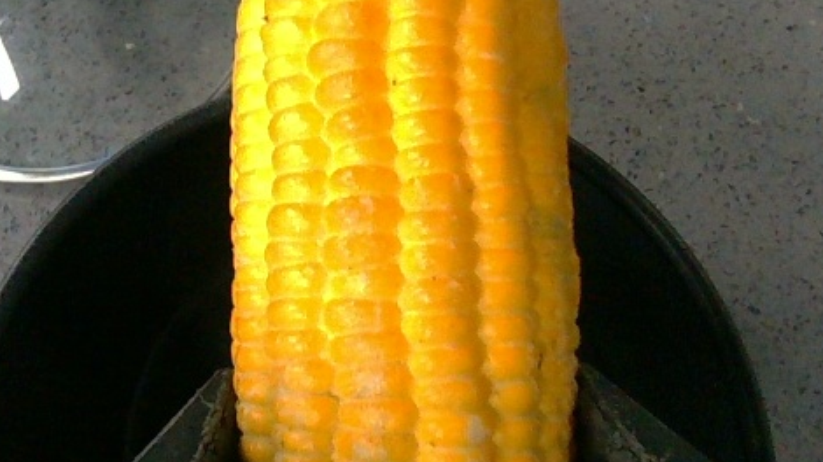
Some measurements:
Before approaching the corn, the arm must first move 0.2 cm to the left and 2.5 cm up.
In this image, the depth of the corn is roughly 8.3 cm.
